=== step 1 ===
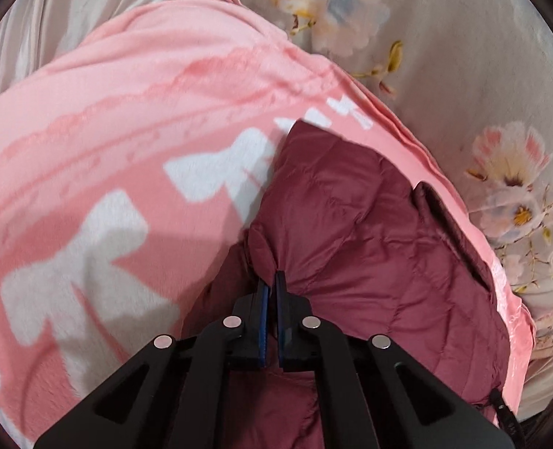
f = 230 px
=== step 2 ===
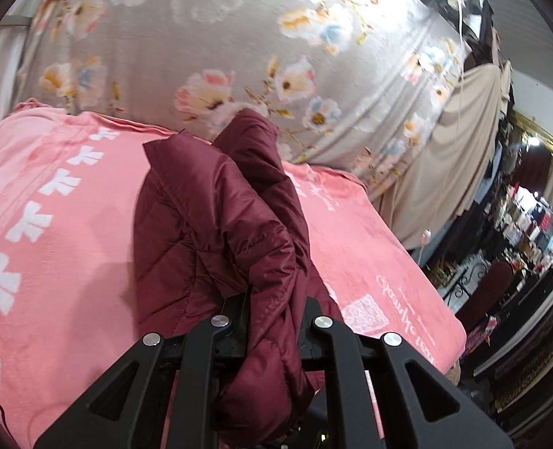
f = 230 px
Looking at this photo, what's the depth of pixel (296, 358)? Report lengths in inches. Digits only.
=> 3
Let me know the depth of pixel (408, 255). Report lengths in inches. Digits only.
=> 30
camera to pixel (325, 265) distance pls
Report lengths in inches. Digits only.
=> 20
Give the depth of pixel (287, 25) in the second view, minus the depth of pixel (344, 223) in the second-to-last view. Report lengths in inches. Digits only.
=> 14
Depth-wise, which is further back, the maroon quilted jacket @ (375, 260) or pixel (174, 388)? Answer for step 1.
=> maroon quilted jacket @ (375, 260)
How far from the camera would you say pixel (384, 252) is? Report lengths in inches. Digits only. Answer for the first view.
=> 6
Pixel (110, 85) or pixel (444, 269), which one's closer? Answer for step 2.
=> pixel (110, 85)
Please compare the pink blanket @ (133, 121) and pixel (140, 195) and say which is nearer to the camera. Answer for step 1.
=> pixel (140, 195)
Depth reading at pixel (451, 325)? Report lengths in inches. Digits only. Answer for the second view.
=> 19
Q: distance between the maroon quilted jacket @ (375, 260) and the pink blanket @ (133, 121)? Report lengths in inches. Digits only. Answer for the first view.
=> 9
